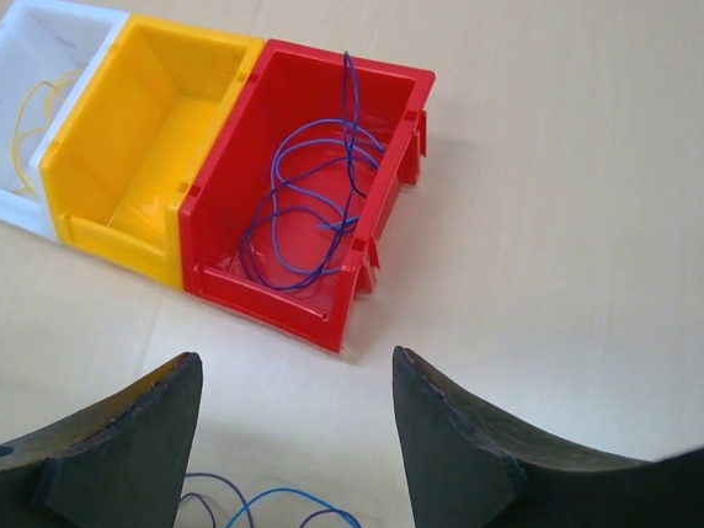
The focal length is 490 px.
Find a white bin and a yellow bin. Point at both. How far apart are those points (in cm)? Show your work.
White bin: at (46, 40), depth ~ 43.2 cm
Yellow bin: at (122, 160), depth ~ 41.1 cm
Difference across the image ~ 13.9 cm
Depth difference = 43.2 - 41.1 = 2.1 cm
Total distance = sqrt(difference across the image**2 + depth difference**2) = sqrt(13.9**2 + 2.1**2) = 14.1 cm
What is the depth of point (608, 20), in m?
0.38
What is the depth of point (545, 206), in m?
0.34
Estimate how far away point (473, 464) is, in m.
0.07
